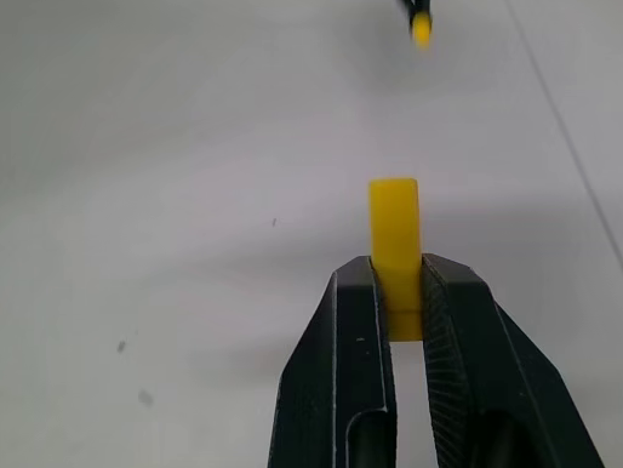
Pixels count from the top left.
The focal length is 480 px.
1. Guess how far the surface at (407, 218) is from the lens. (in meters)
The camera is 0.091 meters from the surface at (407, 218).
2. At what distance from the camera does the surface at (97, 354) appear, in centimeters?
Estimated at 16.6 centimeters.
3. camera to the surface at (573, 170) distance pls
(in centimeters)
Around 26.6 centimeters.
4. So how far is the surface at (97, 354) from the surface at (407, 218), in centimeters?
Close to 12.8 centimeters.
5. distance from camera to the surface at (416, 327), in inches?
I'd say 3.5 inches.
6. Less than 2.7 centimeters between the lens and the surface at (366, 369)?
No
